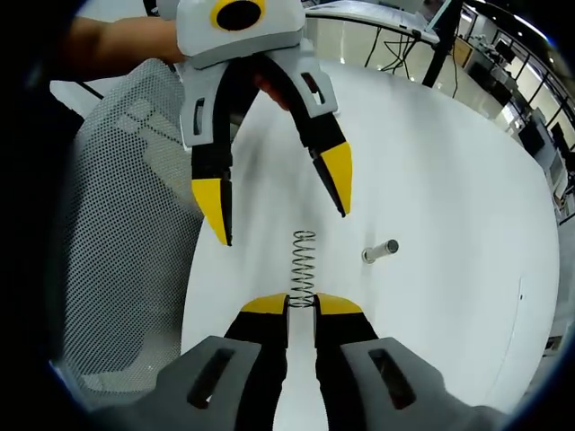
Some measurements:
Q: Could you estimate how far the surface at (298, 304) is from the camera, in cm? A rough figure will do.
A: 12 cm
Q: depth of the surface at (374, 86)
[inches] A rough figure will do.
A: 12 in
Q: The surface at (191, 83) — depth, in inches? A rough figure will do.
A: 4 in
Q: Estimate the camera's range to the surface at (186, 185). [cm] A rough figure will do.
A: 23 cm
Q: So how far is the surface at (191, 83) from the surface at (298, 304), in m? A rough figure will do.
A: 0.16 m
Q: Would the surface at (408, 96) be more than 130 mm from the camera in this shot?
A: yes
